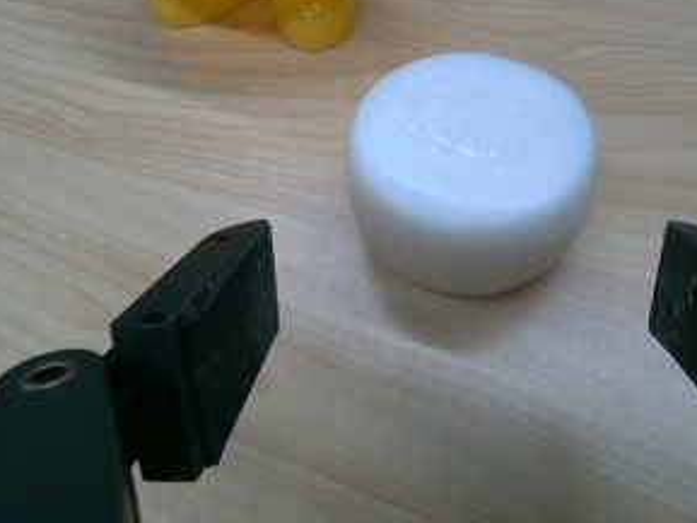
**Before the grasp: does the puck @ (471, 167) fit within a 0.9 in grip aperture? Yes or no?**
no

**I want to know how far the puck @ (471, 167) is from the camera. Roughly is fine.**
5 in

